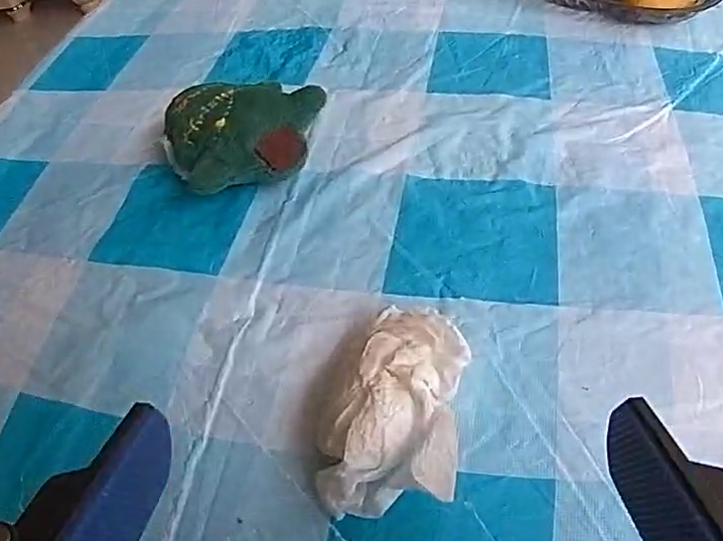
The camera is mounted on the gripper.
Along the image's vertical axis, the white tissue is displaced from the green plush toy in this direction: down.
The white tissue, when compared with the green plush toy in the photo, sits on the right.
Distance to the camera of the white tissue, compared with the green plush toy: closer.
